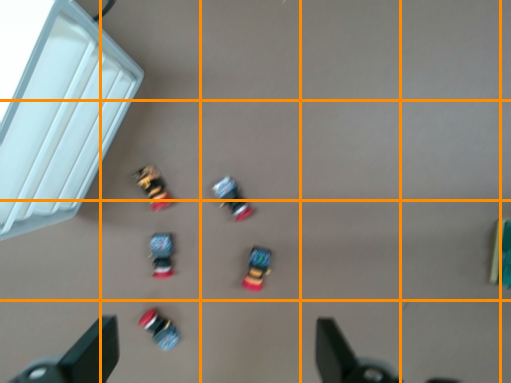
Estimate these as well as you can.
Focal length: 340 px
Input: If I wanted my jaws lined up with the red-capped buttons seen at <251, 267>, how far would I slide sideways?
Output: 34 mm right
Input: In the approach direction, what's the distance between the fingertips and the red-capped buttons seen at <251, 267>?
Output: 440 mm
